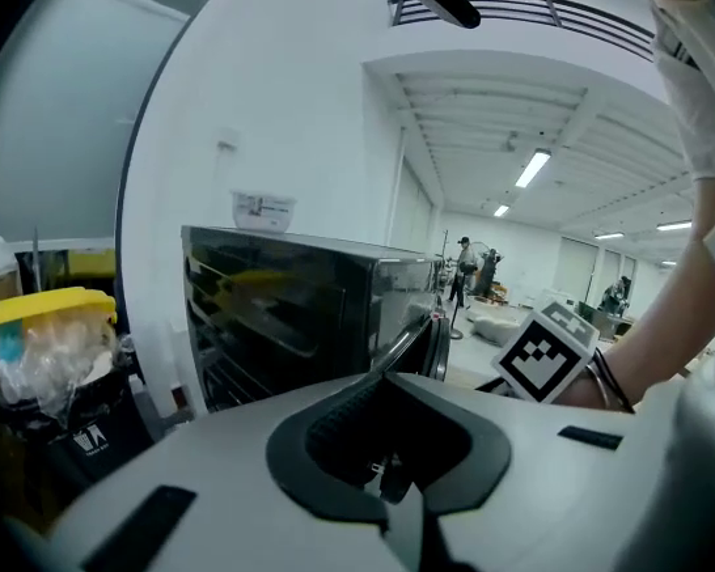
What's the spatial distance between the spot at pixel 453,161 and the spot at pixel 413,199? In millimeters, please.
approximately 1079 mm
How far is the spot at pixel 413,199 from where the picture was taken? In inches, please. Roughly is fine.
approximately 142 in
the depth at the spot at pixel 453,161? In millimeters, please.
approximately 3006 mm
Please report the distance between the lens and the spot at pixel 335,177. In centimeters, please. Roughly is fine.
approximately 137 cm
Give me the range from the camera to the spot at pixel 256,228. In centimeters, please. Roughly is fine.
approximately 47 cm
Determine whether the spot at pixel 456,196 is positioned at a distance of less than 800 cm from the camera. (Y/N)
Y
